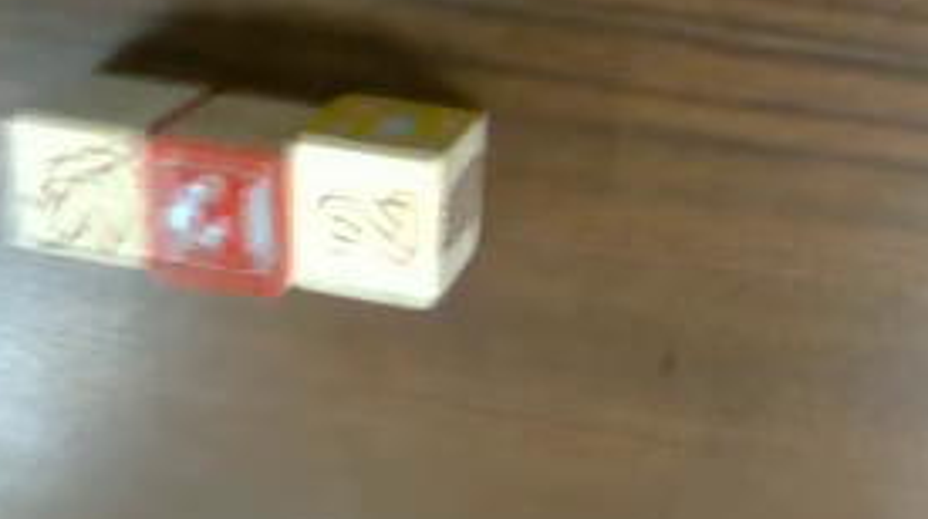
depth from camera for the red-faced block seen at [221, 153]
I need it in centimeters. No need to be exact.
The range from the camera to the red-faced block seen at [221, 153] is 20 centimeters.
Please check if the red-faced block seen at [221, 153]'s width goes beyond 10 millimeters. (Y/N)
Y
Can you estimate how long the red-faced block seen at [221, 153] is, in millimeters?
In the real world, the longest dimension of the red-faced block seen at [221, 153] is about 41 millimeters.
